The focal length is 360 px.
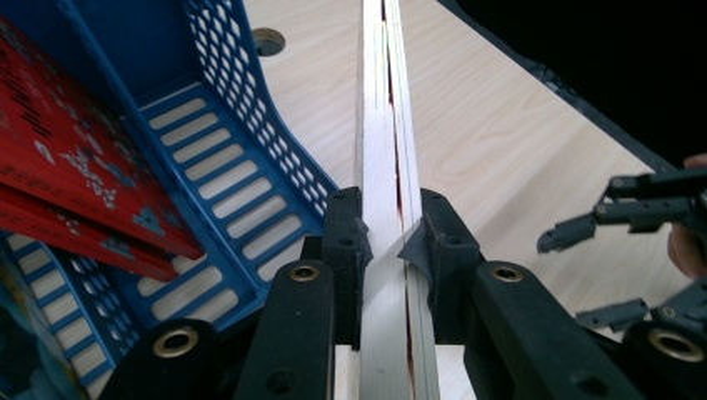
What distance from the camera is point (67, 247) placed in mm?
182

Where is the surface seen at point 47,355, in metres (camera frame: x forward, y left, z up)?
(0.242, 0.206, -0.105)

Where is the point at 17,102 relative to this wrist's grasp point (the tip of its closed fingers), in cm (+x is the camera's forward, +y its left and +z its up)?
(5.6, 16.7, 5.3)

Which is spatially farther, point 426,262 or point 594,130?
point 594,130

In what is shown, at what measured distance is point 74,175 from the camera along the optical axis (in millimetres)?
170

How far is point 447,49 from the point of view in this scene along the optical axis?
466 millimetres

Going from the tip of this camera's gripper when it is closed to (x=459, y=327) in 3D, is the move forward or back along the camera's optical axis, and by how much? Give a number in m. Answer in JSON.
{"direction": "back", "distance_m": 0.034}

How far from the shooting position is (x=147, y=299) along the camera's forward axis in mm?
287

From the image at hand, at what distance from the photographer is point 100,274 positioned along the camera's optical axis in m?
0.264

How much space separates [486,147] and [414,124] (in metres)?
0.084

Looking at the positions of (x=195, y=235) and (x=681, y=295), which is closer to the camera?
(x=681, y=295)

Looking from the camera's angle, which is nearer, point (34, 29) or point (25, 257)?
point (34, 29)

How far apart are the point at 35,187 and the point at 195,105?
25.0 centimetres

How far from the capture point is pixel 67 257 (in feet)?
0.733

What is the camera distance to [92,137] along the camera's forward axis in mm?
235

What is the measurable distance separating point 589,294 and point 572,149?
17.1 cm

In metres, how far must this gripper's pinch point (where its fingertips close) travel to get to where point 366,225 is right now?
0.023

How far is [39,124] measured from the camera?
0.173m

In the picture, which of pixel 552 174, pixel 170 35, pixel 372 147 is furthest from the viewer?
pixel 552 174

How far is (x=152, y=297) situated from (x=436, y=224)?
0.279m

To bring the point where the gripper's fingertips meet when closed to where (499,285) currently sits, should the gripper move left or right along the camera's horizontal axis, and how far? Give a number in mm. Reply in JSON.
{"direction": "right", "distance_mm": 18}

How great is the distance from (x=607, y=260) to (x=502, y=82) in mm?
238

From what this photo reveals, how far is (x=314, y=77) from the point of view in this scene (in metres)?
0.416

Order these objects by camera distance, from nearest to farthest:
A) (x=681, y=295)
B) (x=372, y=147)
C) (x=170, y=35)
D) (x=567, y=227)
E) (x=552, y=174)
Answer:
(x=372, y=147)
(x=681, y=295)
(x=567, y=227)
(x=170, y=35)
(x=552, y=174)

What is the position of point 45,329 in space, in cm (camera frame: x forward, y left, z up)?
(26.2, 22.4, -9.4)

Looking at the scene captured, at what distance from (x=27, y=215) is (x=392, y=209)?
0.518 ft

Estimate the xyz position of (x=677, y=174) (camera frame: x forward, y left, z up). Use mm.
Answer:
(228, -207, 16)
